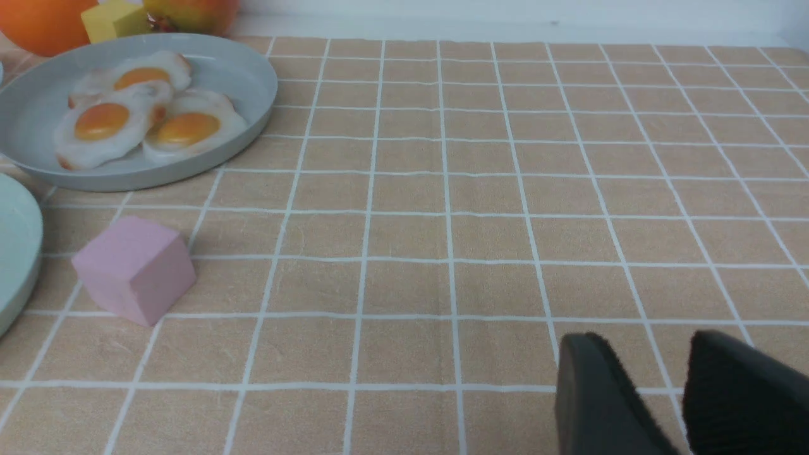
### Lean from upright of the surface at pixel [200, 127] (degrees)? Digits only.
84

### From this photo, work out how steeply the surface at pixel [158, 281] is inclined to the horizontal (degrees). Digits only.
90

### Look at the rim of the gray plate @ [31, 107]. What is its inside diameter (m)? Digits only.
0.174

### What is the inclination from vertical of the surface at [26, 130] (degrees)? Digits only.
66

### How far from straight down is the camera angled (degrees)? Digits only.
47

